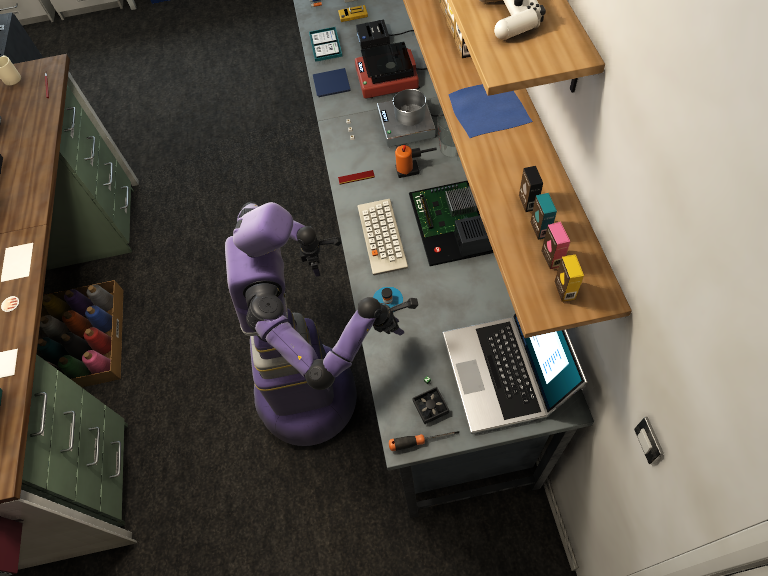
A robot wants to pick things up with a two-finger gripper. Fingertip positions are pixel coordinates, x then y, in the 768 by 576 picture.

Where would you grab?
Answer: [[557, 263], [585, 283]]

